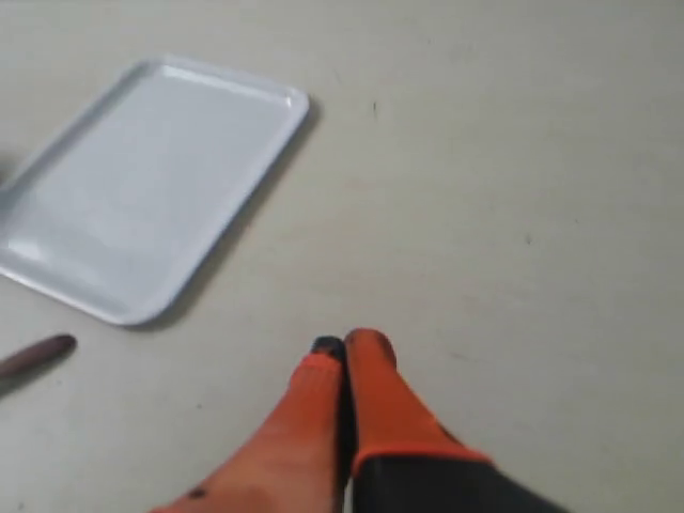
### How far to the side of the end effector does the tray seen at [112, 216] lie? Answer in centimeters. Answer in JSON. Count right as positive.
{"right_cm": -17.6}

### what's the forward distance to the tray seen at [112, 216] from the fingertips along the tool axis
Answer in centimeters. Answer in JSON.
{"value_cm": 29.4}

